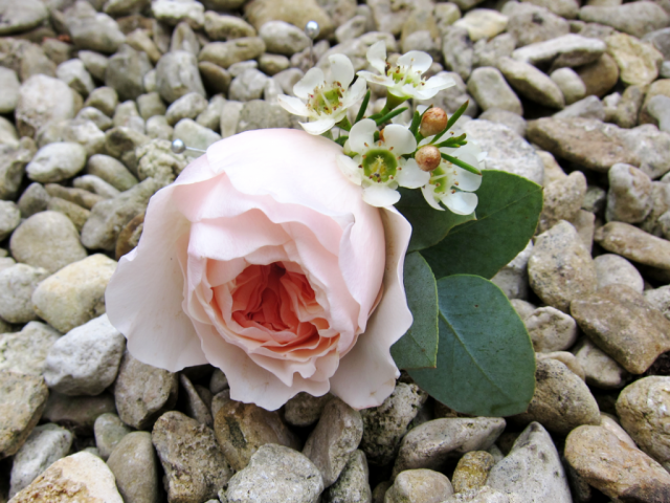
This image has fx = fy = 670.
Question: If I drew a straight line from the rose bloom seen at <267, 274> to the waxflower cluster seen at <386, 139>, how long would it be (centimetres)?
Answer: 4.4 centimetres.

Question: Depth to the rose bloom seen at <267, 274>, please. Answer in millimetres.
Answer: 166 millimetres.

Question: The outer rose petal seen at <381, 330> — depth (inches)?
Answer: 6.2 inches.

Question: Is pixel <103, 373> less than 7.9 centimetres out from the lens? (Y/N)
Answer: N.

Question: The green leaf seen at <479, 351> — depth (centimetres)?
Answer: 17.4 centimetres.

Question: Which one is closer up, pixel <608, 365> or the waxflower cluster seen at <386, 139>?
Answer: The waxflower cluster seen at <386, 139>.

